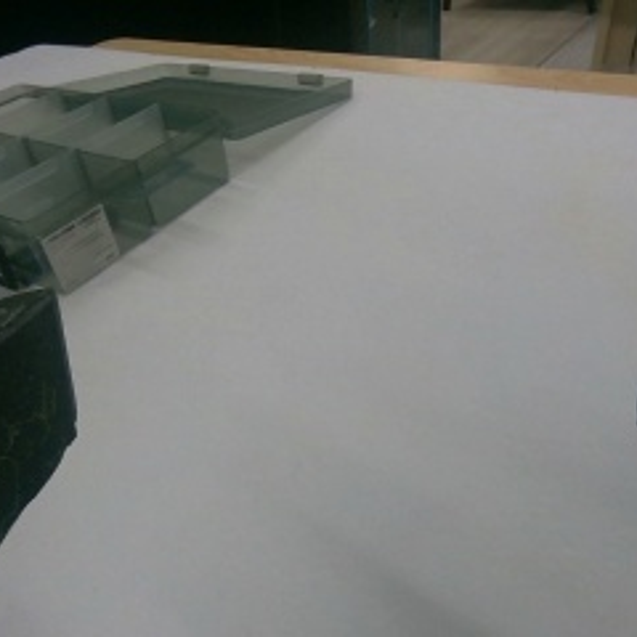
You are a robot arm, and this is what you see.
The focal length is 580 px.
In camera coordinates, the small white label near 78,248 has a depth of 11 inches.
